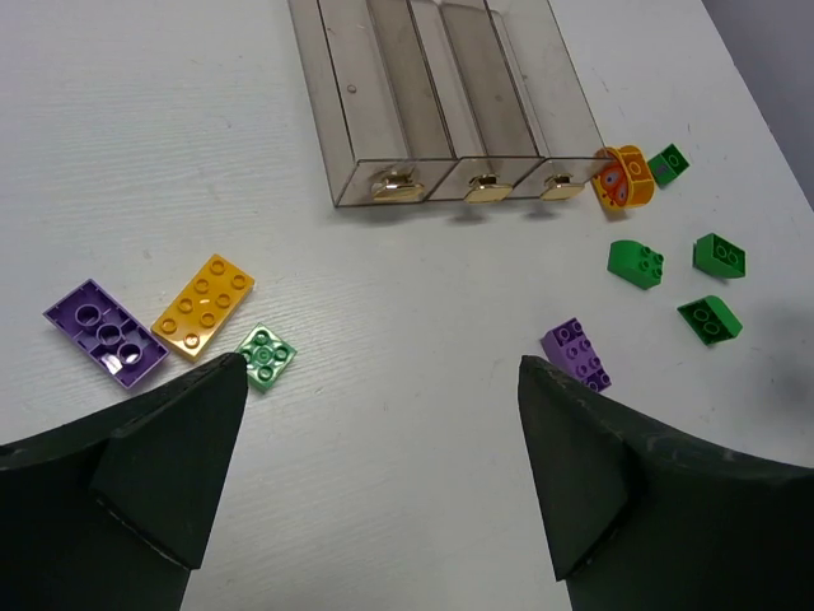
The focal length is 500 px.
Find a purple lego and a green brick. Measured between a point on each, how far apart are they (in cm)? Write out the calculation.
Purple lego: pixel (89, 315), depth ≈ 29.1 cm
Green brick: pixel (267, 355), depth ≈ 31.8 cm
Offset in the image plane ≈ 10.2 cm
Depth offset = 31.8 - 29.1 = 2.7 cm
Straight-line distance = sqrt(offset in the image plane^2 + depth offset^2) = sqrt(10.2^2 + 2.7^2) = 10.6 cm
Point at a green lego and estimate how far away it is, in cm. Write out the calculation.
Location: (631, 260)
Edges: (610, 251), (661, 276)
Size in pixels = sqrt((661 - 610)^2 + (276 - 251)^2) = 57 px
True size ≈ 5.0 cm
Depth = focal length * true size / size in pixels = 500 * 5.0 / 57 = 43.9 cm
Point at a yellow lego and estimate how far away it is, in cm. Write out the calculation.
Location: (219, 287)
Edges: (171, 347), (233, 266)
Size in pixels = sqrt((233 - 171)^2 + (347 - 266)^2) = 102 px
True size ≈ 6.4 cm
Depth = focal length * true size / size in pixels = 500 * 6.4 / 102 = 31.4 cm
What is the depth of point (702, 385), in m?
0.474
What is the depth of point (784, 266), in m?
0.579
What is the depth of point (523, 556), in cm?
35.9
